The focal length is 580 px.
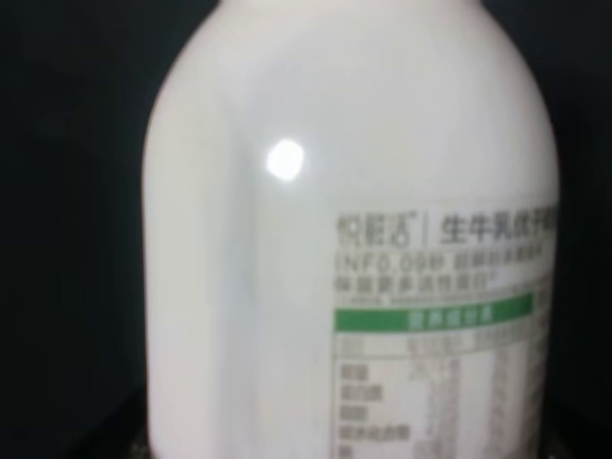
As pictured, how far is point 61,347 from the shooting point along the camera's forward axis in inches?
8.01

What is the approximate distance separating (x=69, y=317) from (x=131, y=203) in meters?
0.046

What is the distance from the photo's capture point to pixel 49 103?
19.3 cm

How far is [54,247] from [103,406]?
58 mm

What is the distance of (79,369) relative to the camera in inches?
8.03

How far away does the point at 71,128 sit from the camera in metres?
0.194

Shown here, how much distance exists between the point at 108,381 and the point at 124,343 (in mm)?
15

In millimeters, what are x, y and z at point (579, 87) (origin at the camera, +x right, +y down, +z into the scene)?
(82, -43, 177)

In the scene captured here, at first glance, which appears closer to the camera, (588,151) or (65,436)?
(588,151)

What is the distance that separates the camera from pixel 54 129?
0.637 ft

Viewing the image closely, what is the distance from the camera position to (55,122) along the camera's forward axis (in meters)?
0.194

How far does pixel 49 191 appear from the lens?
19.7 centimetres

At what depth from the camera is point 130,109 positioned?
0.191 metres

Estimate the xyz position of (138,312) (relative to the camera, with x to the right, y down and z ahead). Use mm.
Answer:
(-58, 28, 199)

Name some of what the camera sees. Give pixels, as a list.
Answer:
- bottle (344, 239)

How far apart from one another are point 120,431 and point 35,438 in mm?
142
